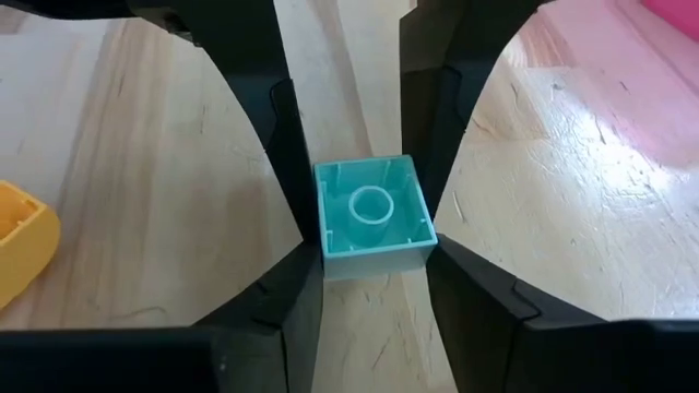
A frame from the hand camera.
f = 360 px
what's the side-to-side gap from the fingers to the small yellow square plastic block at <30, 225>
left by 10.3 centimeters
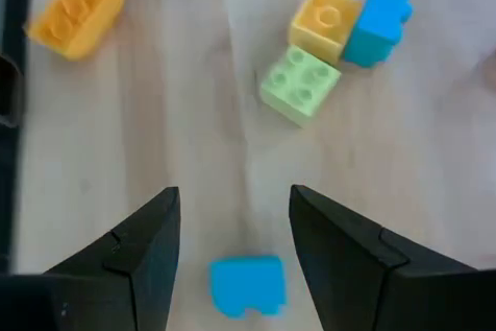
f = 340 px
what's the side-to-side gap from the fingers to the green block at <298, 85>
right by 3.7 centimeters
